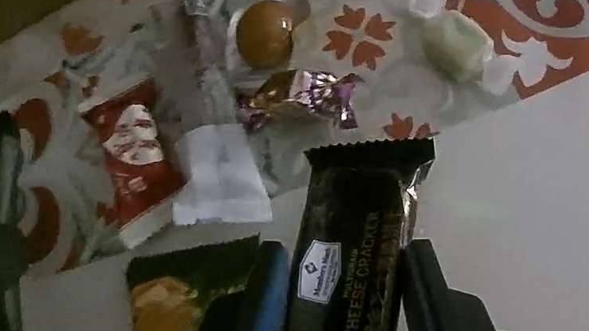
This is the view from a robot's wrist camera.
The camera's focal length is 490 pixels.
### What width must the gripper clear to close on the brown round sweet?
2.2cm

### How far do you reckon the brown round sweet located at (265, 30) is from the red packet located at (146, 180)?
7.1cm

